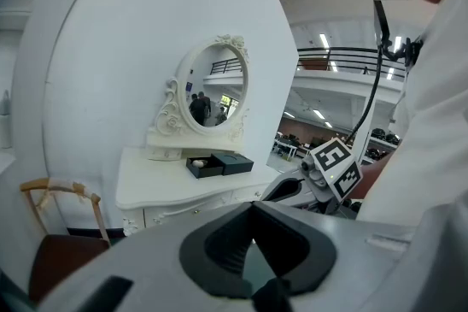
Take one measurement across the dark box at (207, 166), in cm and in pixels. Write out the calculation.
Real size: about 20.7 cm
Edge pixels: (188, 168), (223, 165)
Size in pixels = sqrt((223 - 188)^2 + (168 - 165)^2) = 35 px
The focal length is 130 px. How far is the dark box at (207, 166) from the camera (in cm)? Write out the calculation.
Depth = focal length * real size / size in pixels = 130 * 20.7 / 35 = 76.9 cm
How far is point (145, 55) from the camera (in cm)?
53.2
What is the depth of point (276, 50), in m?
1.203
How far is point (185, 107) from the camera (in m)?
0.753
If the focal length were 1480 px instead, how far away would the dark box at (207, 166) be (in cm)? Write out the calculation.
Depth = focal length * real size / size in pixels = 1480 * 20.7 / 35 = 875.3 cm
